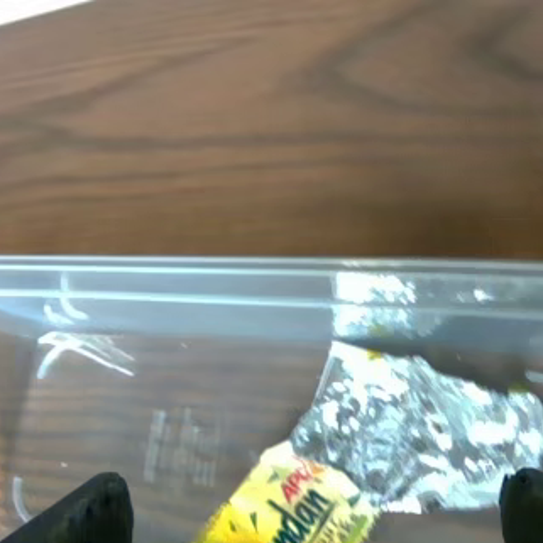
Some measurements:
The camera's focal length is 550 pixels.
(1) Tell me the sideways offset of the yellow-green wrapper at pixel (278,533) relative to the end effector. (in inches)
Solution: 0.6 inches left
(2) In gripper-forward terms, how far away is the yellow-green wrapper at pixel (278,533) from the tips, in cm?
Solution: Around 7.9 centimeters
